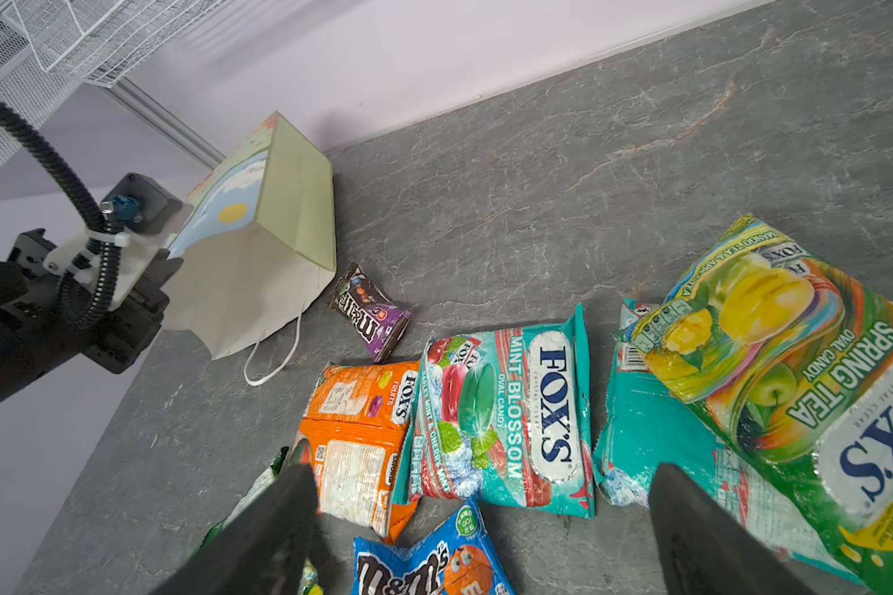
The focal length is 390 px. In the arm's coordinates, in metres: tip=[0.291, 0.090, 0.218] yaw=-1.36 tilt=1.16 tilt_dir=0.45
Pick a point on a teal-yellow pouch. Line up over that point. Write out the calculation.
Teal-yellow pouch: pixel (813, 360)
Spot straight below the gripper: (636, 543)
Offset right in the image: about 0.112 m
Offset up in the image: about 0.068 m
Image right, in the arm's axes = (cos(yaw), sin(yaw)) = (cos(-1.36), sin(-1.36)) = (0.209, -0.978)
Image up, in the arm's axes = (-sin(yaw), cos(yaw)) = (0.978, 0.209)
Move = offset right * image right + offset up * image up = 0.112 * (0.209, -0.978) + 0.068 * (0.978, 0.209) = (0.090, -0.095) m
Target = tip + move = (0.291, 0.090) + (0.090, -0.095) = (0.381, -0.005) m
Distance to move = sqrt(0.090^2 + (-0.095)^2) = 0.131 m
Lined up to begin with (within 0.02 m)? 0.131 >= 0.02, so no
